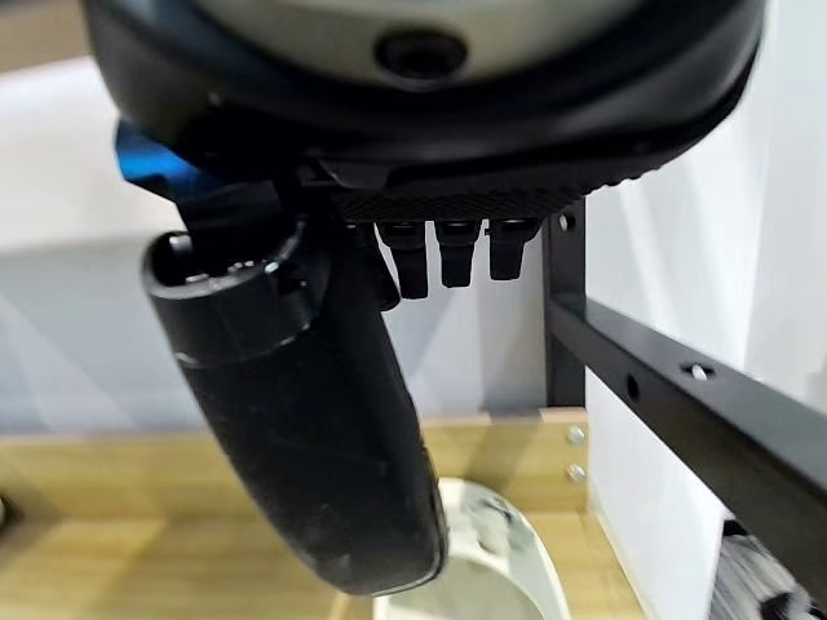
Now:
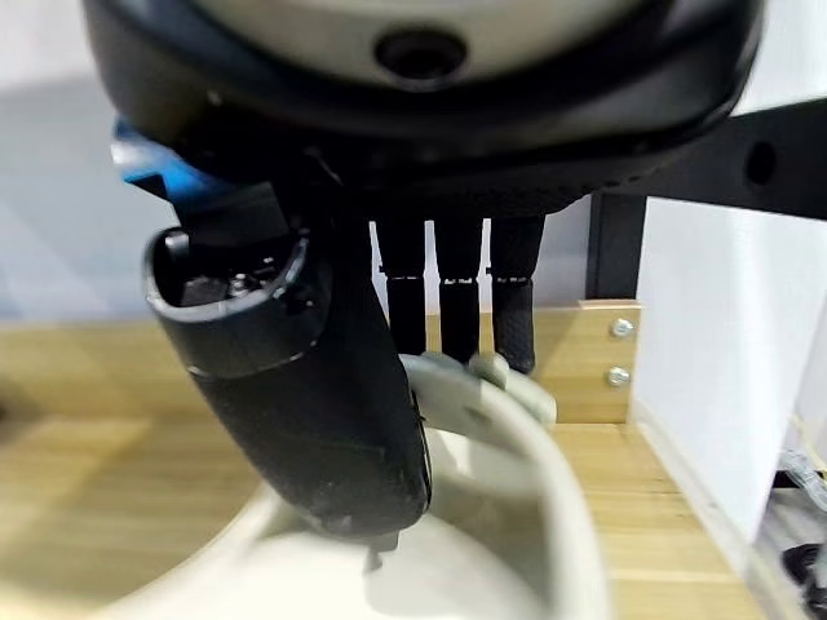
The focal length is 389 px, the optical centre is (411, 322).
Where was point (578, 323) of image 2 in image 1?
[540, 432]
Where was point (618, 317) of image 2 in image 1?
[571, 427]
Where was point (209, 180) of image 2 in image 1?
on the gripper
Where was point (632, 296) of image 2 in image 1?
[582, 405]
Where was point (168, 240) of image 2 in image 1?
on the gripper
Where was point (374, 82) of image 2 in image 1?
on the gripper
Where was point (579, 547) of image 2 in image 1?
out of view
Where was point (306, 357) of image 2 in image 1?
on the gripper
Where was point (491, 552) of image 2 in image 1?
out of view
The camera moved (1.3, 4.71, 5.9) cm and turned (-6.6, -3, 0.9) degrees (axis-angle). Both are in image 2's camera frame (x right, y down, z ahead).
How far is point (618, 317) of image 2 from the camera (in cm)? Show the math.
Match in image 1: (571, 427)
Lens distortion: small
Without the rotation = (571, 427) rotated by (6.6, 3, -0.9) degrees = (592, 379)
Disparity in y = 379 - 317 = 62 px
Pixels from centre = 379 - 322 = 57 px
Depth = (focal length · move down - pixels from centre · move ahead) / disparity = (389 · 4.71 - 57 · 5.9) / 62 = (1832.19 - 336.3) / 62 = 1495.89 / 62 = 24.1 cm
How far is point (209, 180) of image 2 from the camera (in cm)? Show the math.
Match in image 1: it moves with the camera, so can't triangulate
Depth ≈ 5.4 cm
